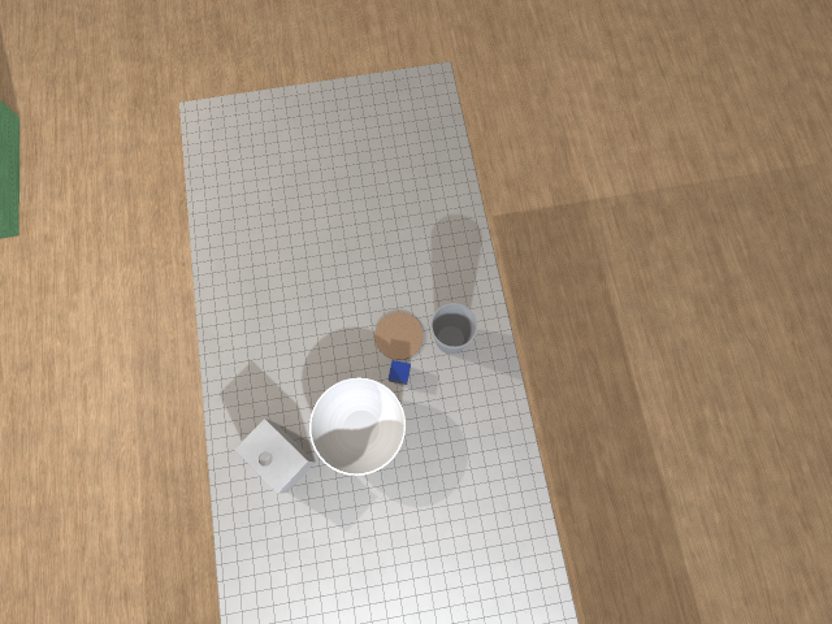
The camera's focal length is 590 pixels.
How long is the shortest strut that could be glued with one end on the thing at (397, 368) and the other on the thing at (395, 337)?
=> approx. 8 millimeters
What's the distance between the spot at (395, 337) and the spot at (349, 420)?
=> approx. 176 millimeters
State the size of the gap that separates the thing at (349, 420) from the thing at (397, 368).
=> approx. 25 millimeters
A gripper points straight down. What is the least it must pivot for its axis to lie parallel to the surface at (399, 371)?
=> approx. 90°
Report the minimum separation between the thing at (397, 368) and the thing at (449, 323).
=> approx. 59 millimeters
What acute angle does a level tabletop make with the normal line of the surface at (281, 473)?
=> approx. 90°
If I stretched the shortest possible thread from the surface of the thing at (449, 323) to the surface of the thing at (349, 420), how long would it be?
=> approx. 116 millimeters
